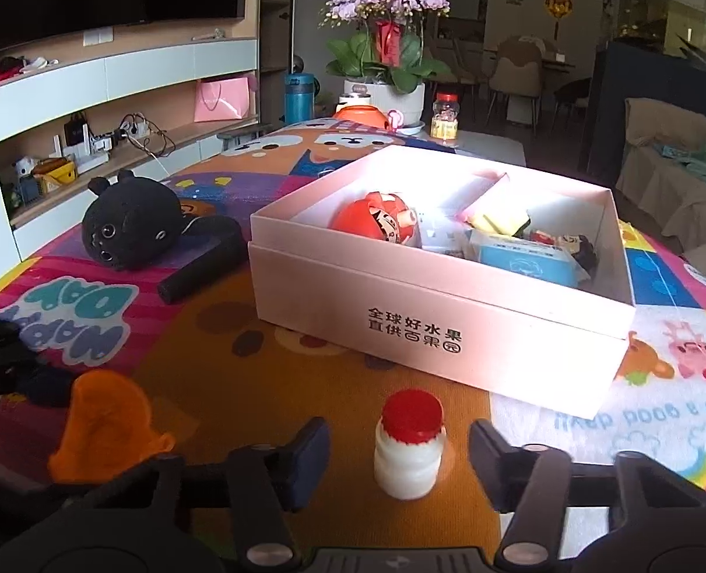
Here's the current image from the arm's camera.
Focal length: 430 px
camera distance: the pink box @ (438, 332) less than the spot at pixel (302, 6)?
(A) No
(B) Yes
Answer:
(B) Yes
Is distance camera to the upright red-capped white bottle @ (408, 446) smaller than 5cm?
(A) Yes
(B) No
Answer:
(B) No
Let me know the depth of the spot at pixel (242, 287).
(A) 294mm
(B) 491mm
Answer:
(A) 294mm
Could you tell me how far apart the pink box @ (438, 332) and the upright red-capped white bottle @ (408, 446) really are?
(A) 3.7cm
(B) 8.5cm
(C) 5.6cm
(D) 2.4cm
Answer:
(B) 8.5cm
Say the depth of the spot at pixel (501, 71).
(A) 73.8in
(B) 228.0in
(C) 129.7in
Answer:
(C) 129.7in
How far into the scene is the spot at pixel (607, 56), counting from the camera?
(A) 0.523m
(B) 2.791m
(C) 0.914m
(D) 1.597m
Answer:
(D) 1.597m
